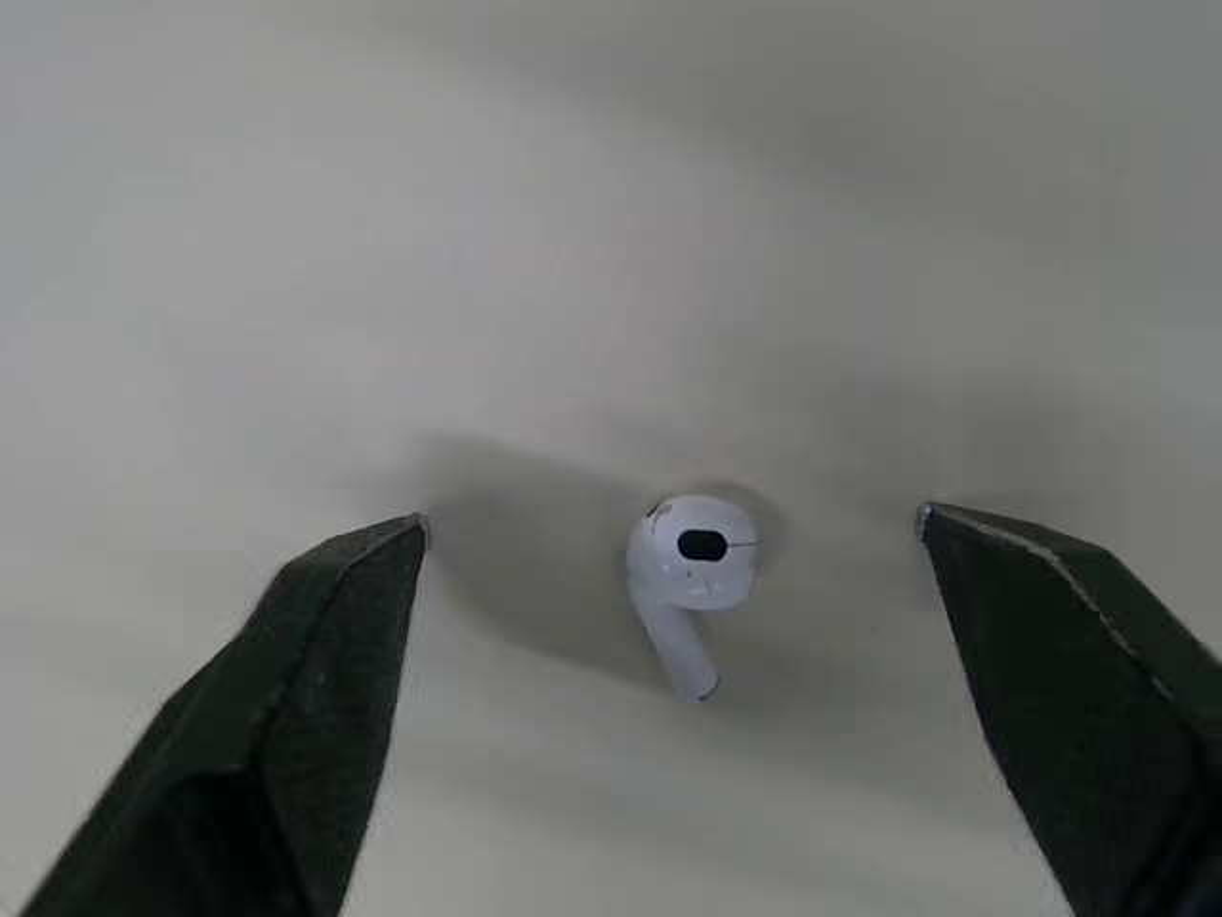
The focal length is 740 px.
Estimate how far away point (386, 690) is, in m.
0.08
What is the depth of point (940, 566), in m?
0.10
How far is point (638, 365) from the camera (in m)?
0.10
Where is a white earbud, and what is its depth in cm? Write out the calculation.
Pixel: (694, 543)
Endpoints: (658, 655), (714, 498)
Span in pixels = √((714 - 658)² + (655 - 498)²) = 167 px
Actual span ≈ 2.6 cm
Distance from the camera = focal length × actual span / span in pixels = 740 × 2.6 / 167 = 11.5 cm
